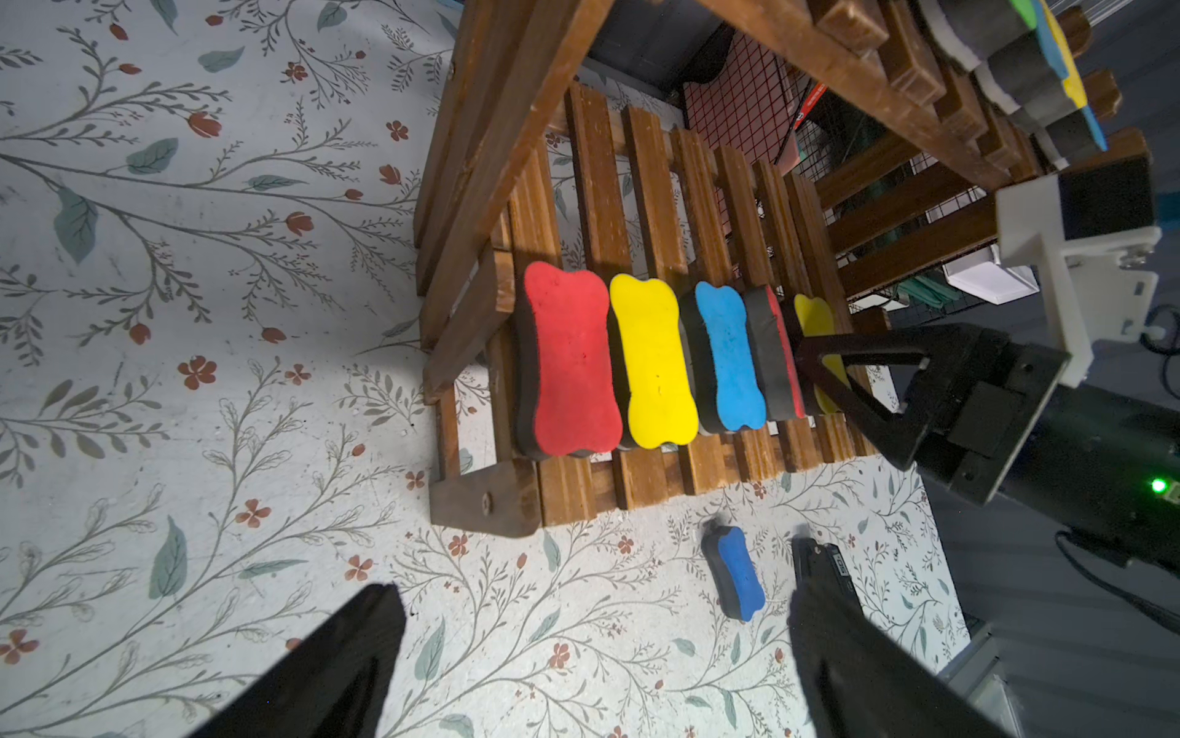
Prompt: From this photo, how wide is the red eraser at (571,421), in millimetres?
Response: Close to 35 mm.

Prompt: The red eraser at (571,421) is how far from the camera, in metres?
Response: I'd estimate 0.148 m.

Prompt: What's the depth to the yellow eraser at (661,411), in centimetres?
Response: Roughly 17.1 cm from the viewpoint.

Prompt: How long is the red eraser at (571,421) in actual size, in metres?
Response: I'd put the red eraser at (571,421) at 0.066 m.

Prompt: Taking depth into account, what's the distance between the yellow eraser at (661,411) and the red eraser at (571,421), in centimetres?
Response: Best guess: 4.3 cm.

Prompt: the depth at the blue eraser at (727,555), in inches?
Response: The blue eraser at (727,555) sits about 14.0 in away.

